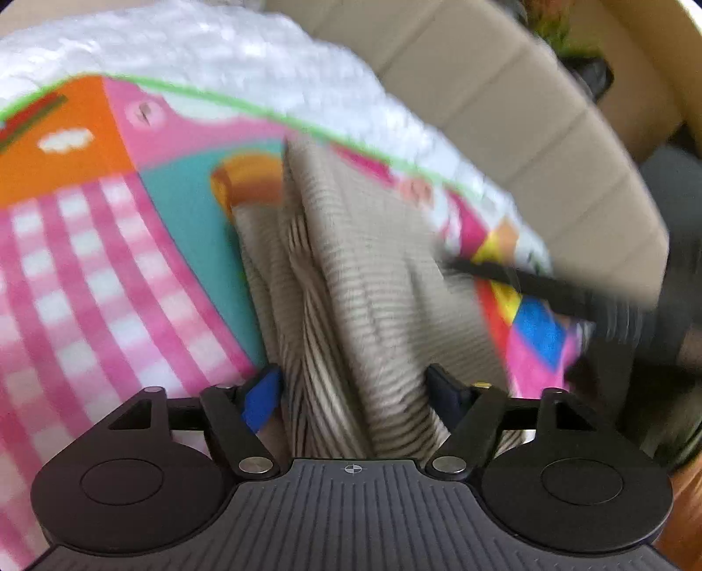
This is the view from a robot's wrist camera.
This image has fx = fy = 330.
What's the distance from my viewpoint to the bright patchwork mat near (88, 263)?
12.3 centimetres
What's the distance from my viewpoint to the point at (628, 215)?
55.4 centimetres
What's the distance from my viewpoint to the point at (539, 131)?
54.4 centimetres
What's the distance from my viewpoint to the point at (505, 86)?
51.6 centimetres
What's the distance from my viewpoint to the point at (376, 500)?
5.2 centimetres
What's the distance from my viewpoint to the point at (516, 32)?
44.3 centimetres
